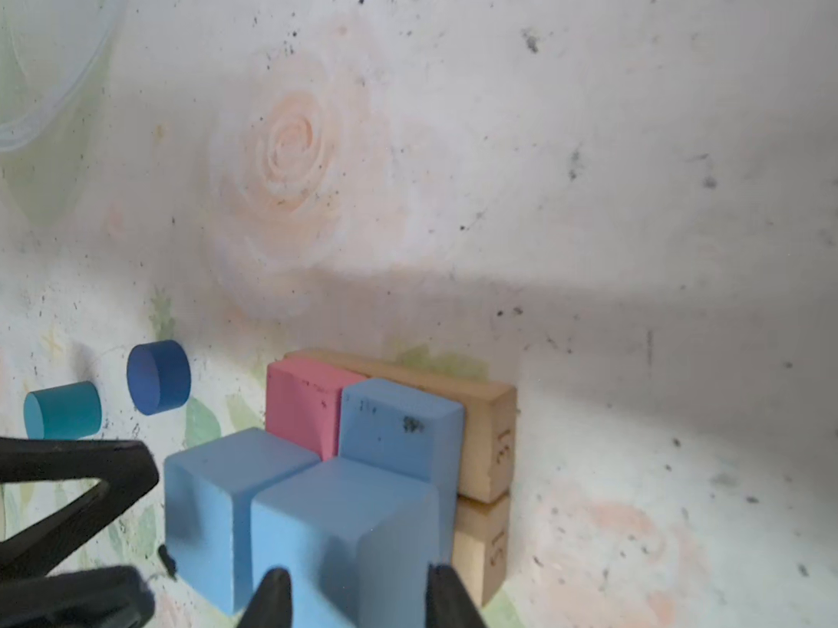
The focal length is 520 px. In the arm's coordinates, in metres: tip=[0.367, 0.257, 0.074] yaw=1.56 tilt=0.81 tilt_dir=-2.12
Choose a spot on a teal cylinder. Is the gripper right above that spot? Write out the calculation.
Teal cylinder: at (61, 411)
Going straight down, the gripper lands at: (370, 582)
Offset right in the image ≈ -0.243 m
Offset up in the image ≈ -0.021 m (as if seen from straight overhead; perspective puts the point's pixel above the landing spot)
Image right, in the arm's axes = (cos(yaw), sin(yaw)) = (cos(1.56), sin(1.56)) = (0.011, 1.000)
Image up, in the arm's axes = (-sin(yaw), cos(yaw)) = (-1.000, 0.011)
Move = offset right × image right + offset up × image up = -0.243 × (0.011, 1.000) + (-0.021) × (-1.000, 0.011) = (0.018, -0.243) m
New position = tip + move = (0.367, 0.257) + (0.018, -0.243) = (0.385, 0.014) m
Length of the move = √(0.018² + (-0.243)²) = 0.244 m
Lined up (within 0.02 m)? 0.244 ≥ 0.02, so no
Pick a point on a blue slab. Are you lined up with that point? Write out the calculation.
Blue slab: at (400, 425)
Going straight down, the gripper lands at: (370, 582)
Offset right in the image ≈ -0.011 m (as if seen from straight overhead; perspective puts the point's pixel right of the landing spot)
Offset up in the image ≈ 0.021 m
Image right, in the arm's axes = (cos(yaw), sin(yaw)) = (cos(1.56), sin(1.56)) = (0.011, 1.000)
Image up, in the arm's axes = (-sin(yaw), cos(yaw)) = (-1.000, 0.011)
Move = offset right × image right + offset up × image up = -0.011 × (0.011, 1.000) + 0.021 × (-1.000, 0.011) = (-0.021, -0.011) m
New position = tip + move = (0.367, 0.257) + (-0.021, -0.011) = (0.346, 0.246) m
Length of the move = √((-0.021)² + (-0.011)²) = 0.024 m
Lined up (within 0.02 m)? 0.024 ≥ 0.02, so no
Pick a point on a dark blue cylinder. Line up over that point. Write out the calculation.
Dark blue cylinder: at (159, 376)
Going straight down, the gripper lands at: (370, 582)
Offset right in the image ≈ -0.148 m
Offset up in the image ≈ 0.009 m
Image right, in the arm's axes = (cos(yaw), sin(yaw)) = (cos(1.56), sin(1.56)) = (0.011, 1.000)
Image up, in the arm's axes = (-sin(yaw), cos(yaw)) = (-1.000, 0.011)
Move = offset right × image right + offset up × image up = -0.148 × (0.011, 1.000) + 0.009 × (-1.000, 0.011) = (-0.011, -0.148) m
New position = tip + move = (0.367, 0.257) + (-0.011, -0.148) = (0.356, 0.109) m
Length of the move = √((-0.011)² + (-0.148)²) = 0.148 m
Lined up before moving (within 0.02 m)? 0.148 ≥ 0.02, so no
